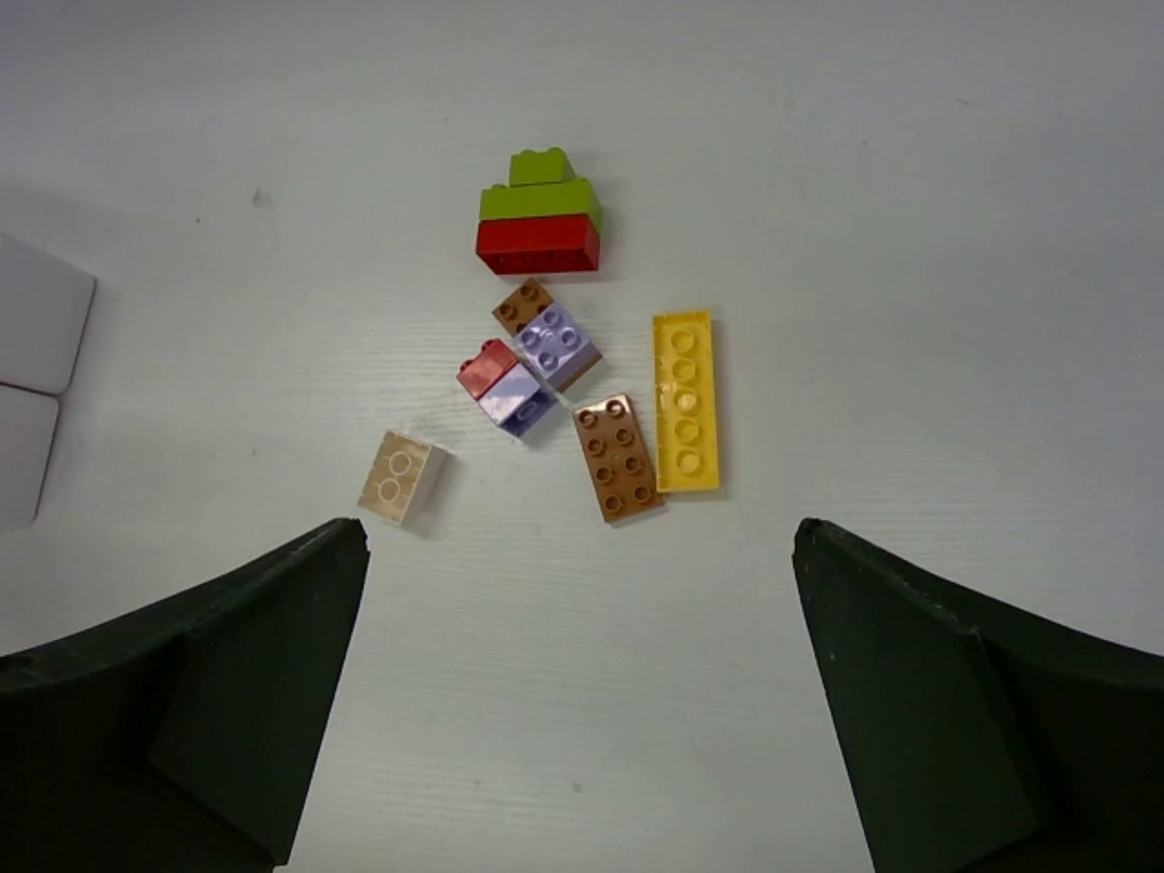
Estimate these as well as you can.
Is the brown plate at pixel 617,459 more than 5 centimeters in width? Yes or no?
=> No.
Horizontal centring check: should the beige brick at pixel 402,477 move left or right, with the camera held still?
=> Right.
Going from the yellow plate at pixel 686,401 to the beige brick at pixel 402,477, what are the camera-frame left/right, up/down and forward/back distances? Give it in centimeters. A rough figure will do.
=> Left by 15 centimeters, down by 4 centimeters, forward by 2 centimeters.
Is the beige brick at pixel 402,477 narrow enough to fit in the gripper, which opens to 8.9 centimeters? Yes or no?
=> Yes.
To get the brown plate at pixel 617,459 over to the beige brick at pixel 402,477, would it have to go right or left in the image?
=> Left.
